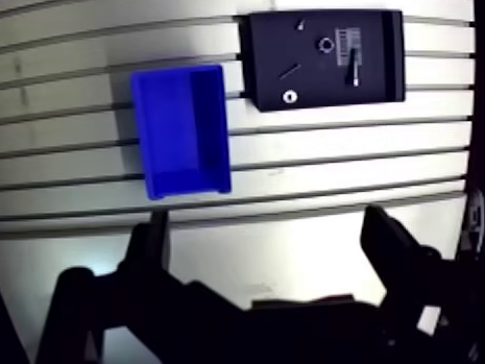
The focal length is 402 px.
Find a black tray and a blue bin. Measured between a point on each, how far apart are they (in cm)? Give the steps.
Black tray: pixel (391, 46), depth: about 47.1 cm
Blue bin: pixel (181, 128), depth: about 52.5 cm
Gap across the image: about 30.2 cm
Depth gap = 52.5 - 47.1 = 5.4 cm
Total distance = sqrt(gap across the image^2 + depth gap^2) = sqrt(30.2^2 + 5.4^2) = 30.7 cm
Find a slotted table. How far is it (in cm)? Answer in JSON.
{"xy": [49, 139], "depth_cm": 52.7}
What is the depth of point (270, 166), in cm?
55.3
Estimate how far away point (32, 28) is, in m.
0.477
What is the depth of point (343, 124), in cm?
53.3
